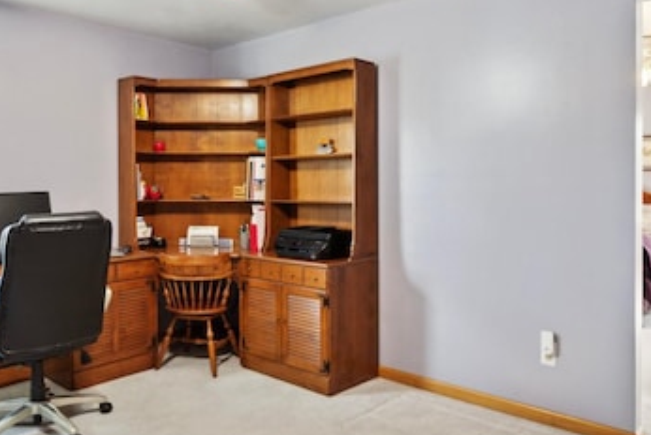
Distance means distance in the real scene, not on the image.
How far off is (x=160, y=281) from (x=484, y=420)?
2286mm

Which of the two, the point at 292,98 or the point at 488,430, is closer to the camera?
the point at 488,430

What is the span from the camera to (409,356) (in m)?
3.71

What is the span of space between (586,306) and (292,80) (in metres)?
2.29

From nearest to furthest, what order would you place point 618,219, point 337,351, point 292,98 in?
point 618,219, point 337,351, point 292,98

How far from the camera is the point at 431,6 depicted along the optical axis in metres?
3.46

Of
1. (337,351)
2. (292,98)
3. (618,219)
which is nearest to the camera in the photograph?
(618,219)

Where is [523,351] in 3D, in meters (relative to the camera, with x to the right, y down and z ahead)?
(1.06, 0.71, 3.25)

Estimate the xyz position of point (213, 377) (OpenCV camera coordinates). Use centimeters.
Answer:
(-74, 102, 372)

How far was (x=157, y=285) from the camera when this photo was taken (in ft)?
12.8

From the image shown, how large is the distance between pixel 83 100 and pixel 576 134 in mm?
3162

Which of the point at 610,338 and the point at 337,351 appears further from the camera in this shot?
the point at 337,351

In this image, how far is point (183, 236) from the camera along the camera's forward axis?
4507 mm

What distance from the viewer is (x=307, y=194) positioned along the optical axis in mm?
4198

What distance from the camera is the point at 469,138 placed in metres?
3.37

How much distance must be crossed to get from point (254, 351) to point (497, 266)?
5.45ft

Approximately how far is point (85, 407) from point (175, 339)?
1.12 meters

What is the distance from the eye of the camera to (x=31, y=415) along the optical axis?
2868 millimetres

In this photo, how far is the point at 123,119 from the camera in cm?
407

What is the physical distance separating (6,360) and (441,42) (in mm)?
2921

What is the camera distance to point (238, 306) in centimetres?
423

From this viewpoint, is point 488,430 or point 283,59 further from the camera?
point 283,59

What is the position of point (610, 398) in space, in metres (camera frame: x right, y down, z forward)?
(1.38, 0.87, 2.98)
